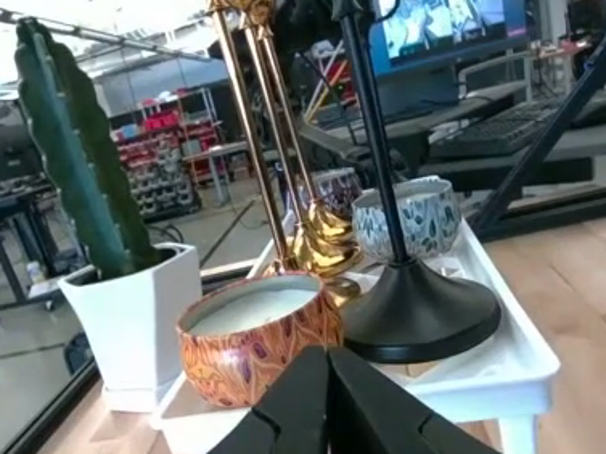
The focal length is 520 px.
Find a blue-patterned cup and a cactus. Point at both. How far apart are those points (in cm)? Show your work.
Blue-patterned cup: pixel (426, 200), depth ≈ 28.6 cm
Cactus: pixel (69, 124), depth ≈ 44.7 cm
Offset across the image ≈ 27.6 cm
Depth offset = 44.7 − 28.6 = 16.1 cm
Distance = √(offset across the image² + depth offset²) = √(27.6² + 16.1²) = 32.0 cm
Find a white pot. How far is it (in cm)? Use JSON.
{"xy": [131, 306], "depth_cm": 48.1}
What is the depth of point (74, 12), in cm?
442.9
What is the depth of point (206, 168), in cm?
485.9
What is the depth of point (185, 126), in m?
4.761
